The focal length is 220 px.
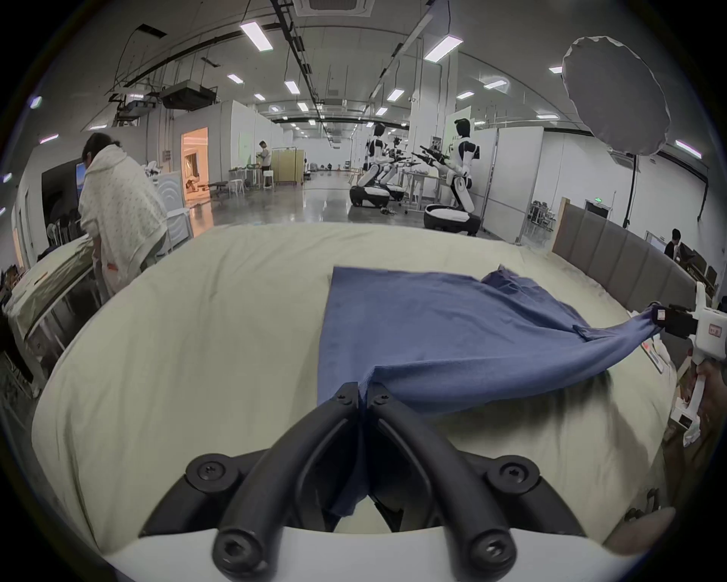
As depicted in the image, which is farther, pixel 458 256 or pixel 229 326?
pixel 458 256

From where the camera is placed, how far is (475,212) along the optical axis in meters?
3.350

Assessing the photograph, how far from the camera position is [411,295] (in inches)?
16.04

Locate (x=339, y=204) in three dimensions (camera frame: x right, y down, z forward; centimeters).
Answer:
(-47.2, -168.7, 390.9)

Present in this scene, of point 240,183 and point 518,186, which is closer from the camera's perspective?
point 518,186

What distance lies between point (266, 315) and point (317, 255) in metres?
0.277

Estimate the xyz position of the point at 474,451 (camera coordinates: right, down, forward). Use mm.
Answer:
(122, 176, 173)

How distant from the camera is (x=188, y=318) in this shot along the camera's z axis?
0.312 meters

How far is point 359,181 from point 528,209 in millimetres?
2788

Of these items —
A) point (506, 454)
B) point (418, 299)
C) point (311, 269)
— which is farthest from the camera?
point (311, 269)

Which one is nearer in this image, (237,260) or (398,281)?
(398,281)

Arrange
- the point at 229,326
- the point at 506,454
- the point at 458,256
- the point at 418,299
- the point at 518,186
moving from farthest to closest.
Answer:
the point at 518,186 → the point at 458,256 → the point at 418,299 → the point at 229,326 → the point at 506,454

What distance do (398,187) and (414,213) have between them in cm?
155.8

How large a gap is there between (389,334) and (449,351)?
0.092 m

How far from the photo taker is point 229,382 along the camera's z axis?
0.744ft

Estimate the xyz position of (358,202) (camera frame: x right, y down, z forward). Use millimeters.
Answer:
(-107, -1615, 3652)

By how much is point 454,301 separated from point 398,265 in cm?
20.7

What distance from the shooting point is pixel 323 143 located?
20.279 feet

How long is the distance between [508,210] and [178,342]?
138.85 inches

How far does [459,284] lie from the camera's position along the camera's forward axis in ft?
1.511

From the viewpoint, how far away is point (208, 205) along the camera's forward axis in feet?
13.268

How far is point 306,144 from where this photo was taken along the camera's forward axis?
6.093 m

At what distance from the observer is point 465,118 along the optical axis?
73.04 inches
